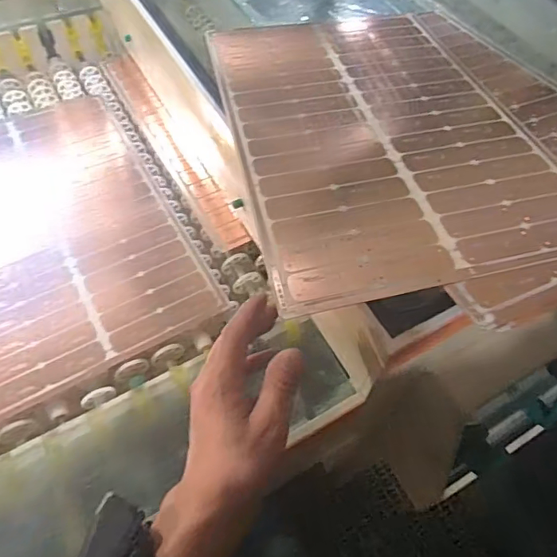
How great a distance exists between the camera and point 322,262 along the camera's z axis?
420 millimetres

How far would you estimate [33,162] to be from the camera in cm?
77.1

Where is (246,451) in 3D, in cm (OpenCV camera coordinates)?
(-2.2, 12.1, 36.4)

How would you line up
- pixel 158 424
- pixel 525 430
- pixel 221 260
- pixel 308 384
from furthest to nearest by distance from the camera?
pixel 525 430
pixel 221 260
pixel 308 384
pixel 158 424

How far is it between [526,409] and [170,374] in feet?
1.86

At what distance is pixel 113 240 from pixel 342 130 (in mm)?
354

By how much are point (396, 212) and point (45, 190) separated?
1.813 ft

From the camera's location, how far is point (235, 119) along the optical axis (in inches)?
21.46

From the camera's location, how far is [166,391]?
0.54 metres

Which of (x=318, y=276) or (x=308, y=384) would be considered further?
(x=308, y=384)

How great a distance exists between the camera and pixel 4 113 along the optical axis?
2.705 ft

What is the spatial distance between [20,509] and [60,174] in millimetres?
478

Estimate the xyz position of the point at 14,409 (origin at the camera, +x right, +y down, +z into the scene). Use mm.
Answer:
(-293, 143, 575)

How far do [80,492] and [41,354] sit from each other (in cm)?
17.7

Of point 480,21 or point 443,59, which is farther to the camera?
point 480,21

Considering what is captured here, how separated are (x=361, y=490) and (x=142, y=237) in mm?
595

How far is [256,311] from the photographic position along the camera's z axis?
39.9cm

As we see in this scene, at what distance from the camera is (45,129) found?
80.4cm

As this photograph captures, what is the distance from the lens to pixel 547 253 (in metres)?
0.41

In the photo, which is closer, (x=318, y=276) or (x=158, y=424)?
(x=318, y=276)

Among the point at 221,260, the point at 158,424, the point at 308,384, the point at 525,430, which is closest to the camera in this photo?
the point at 158,424

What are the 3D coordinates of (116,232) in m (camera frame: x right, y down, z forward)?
(-0.225, -0.067, 0.701)

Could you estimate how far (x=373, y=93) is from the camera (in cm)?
57.2
